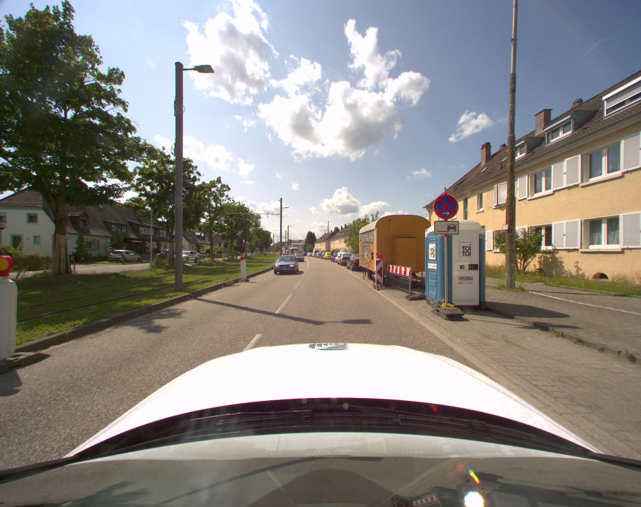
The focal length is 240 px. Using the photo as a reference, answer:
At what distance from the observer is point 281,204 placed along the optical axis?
123 feet

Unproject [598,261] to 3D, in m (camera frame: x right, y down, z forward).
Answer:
(11.51, 0.39, 10.08)

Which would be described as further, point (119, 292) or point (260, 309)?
point (119, 292)

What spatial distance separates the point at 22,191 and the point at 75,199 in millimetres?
3311

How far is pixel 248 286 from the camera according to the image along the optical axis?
11358 millimetres

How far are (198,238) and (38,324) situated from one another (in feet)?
217

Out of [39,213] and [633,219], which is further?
[39,213]

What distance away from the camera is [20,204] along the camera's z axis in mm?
26406

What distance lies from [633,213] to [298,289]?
13.0 m

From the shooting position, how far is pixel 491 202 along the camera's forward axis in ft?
54.1

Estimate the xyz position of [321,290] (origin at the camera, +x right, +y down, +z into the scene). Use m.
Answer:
(-0.14, 1.53, 9.82)

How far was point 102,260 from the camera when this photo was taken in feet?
104

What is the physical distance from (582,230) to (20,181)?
2918 centimetres

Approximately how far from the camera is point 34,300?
7.92 meters

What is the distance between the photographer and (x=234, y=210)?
40294 mm

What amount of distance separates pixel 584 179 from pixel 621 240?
309 cm

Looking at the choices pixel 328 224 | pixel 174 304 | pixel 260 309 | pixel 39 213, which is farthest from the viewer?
pixel 328 224

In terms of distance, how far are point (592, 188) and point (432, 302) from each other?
1022cm

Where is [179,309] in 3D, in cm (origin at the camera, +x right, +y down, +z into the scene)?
(-410, 158, 674)

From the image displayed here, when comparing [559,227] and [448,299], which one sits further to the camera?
[559,227]

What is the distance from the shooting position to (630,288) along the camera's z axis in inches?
293

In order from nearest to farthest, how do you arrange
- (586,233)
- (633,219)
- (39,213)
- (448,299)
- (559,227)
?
(448,299) → (633,219) → (586,233) → (559,227) → (39,213)

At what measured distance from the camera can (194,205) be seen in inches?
1069
